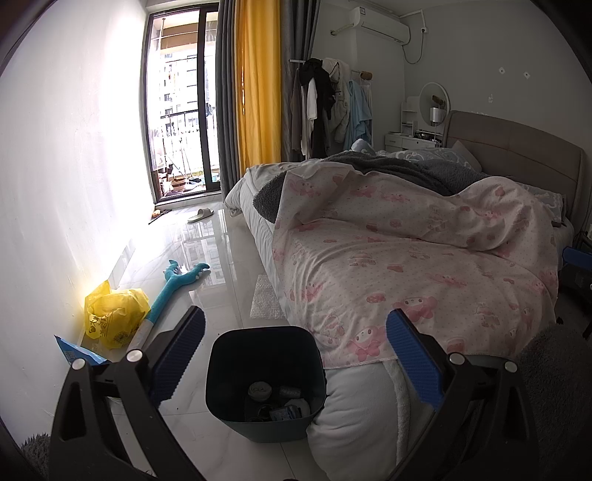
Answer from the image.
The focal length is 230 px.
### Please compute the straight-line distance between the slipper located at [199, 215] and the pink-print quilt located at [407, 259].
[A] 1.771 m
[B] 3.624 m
A

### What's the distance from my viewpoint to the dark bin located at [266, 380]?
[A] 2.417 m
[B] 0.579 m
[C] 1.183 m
B

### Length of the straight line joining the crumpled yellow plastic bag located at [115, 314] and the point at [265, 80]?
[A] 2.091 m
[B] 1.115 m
A

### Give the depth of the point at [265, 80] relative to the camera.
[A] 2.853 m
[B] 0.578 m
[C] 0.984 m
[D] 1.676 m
D

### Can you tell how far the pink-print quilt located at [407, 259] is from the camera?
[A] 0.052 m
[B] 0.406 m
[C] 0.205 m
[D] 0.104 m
B

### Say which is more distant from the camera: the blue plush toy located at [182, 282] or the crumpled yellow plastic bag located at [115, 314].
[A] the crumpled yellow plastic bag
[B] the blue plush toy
B

